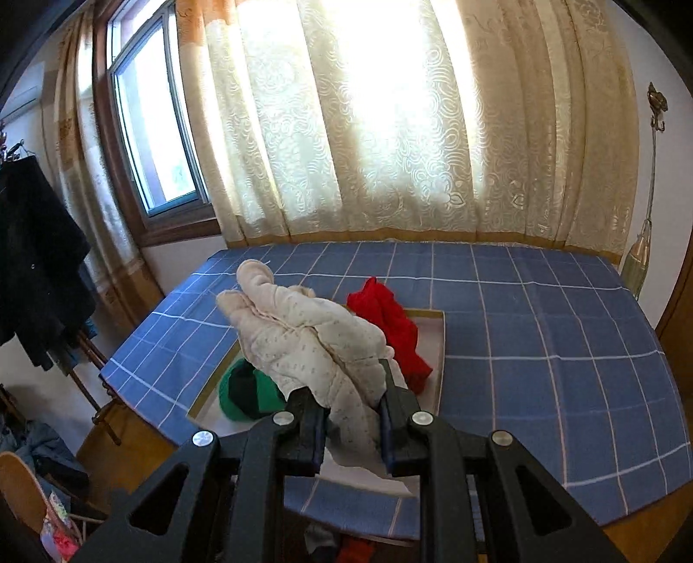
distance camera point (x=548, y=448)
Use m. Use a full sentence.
Looking through the camera, point (x=548, y=448) is about 0.196 m away.

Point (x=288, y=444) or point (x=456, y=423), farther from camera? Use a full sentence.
Of point (x=288, y=444) and point (x=456, y=423), the more remote from the camera is point (x=456, y=423).

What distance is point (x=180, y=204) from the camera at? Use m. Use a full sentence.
Relative to the camera, point (x=180, y=204) sits at a depth of 0.905 m.

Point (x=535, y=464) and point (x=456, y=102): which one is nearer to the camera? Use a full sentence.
Looking at point (x=535, y=464) and point (x=456, y=102), what sits nearer the lens is point (x=535, y=464).

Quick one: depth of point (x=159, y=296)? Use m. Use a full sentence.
The camera is separated from point (x=159, y=296) by 1.262 m.

